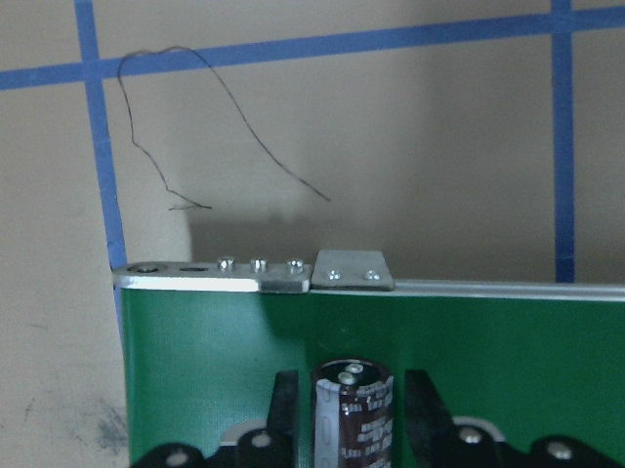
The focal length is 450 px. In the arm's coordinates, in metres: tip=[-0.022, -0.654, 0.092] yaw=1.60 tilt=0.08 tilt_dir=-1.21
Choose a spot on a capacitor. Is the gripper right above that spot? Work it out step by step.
Capacitor: at (354, 425)
Going straight down, the gripper lands at: (350, 397)
Error right in the image ≈ 0.001 m
Error up in the image ≈ -0.003 m
Image right, in the arm's axes = (cos(yaw), sin(yaw)) = (cos(1.60), sin(1.60)) = (-0.029, 1.000)
Image up, in the arm's axes = (-sin(yaw), cos(yaw)) = (-1.000, -0.029)
Move = error right × image right + error up × image up = 0.001 × (-0.029, 1.000) + (-0.003) × (-1.000, -0.029) = (0.003, 0.001) m
Target = tip + move = (-0.022, -0.654) + (0.003, 0.001) = (-0.019, -0.653) m
Distance to move = √(0.003² + 0.001²) = 0.003 m
Lined up (within 0.02 m)? 0.003 < 0.02, so yes
